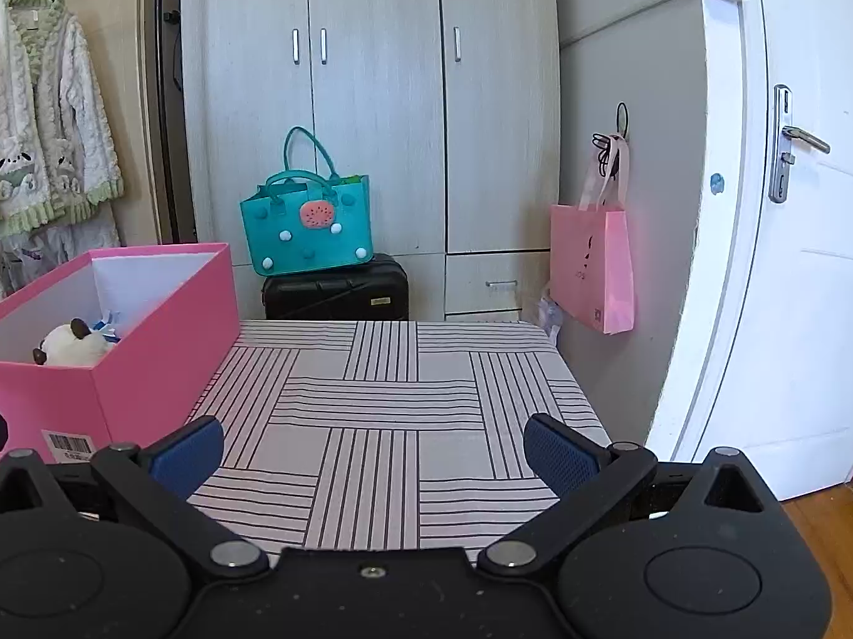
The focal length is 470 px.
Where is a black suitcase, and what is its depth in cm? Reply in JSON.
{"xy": [334, 290], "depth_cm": 106.0}
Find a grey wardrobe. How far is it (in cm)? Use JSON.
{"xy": [371, 67], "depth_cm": 106.7}
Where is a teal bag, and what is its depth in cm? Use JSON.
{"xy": [307, 221], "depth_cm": 102.1}
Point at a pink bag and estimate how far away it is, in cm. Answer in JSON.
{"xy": [592, 269], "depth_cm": 90.7}
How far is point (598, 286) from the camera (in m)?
0.883
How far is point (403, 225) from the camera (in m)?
1.238
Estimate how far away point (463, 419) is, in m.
0.369
